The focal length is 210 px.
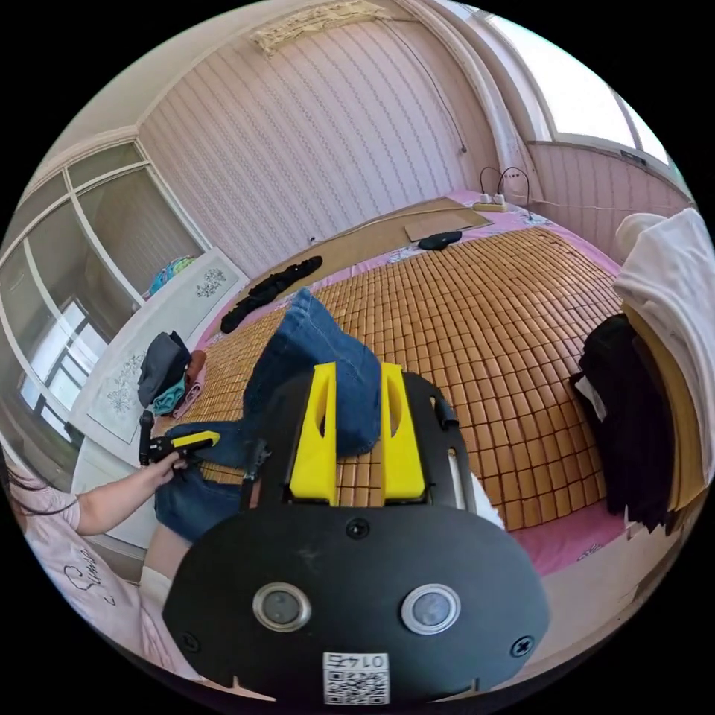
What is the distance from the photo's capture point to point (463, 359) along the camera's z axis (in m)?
0.305

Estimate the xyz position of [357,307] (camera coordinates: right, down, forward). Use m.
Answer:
(0.001, -0.150, 0.540)

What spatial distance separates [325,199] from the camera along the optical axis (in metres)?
1.179

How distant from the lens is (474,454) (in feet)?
0.710

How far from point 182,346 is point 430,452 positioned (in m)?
0.968

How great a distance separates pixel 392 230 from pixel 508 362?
0.885 metres

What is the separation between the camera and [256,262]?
1.549 metres

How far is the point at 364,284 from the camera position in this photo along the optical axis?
61.3 cm

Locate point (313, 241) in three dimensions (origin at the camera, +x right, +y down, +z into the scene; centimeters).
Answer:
(-33.3, -94.0, 142.4)

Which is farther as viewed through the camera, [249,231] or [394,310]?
[249,231]

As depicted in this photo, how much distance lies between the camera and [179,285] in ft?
3.480

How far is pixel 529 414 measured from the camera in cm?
21.0

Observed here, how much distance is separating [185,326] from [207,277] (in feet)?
1.506

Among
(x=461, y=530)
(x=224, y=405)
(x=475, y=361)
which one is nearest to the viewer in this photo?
(x=461, y=530)

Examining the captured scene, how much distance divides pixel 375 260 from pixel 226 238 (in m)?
1.466

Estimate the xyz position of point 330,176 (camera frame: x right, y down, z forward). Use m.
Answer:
(-0.179, -1.243, 1.045)

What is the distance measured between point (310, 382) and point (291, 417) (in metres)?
0.023

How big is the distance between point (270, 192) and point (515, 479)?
1825mm

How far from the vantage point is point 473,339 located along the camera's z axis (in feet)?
1.062

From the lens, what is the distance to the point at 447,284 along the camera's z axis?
44.0 centimetres

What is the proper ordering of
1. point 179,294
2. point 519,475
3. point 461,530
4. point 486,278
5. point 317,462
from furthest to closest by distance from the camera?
point 179,294 → point 486,278 → point 519,475 → point 317,462 → point 461,530

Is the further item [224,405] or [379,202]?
[379,202]

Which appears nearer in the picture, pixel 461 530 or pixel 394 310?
pixel 461 530
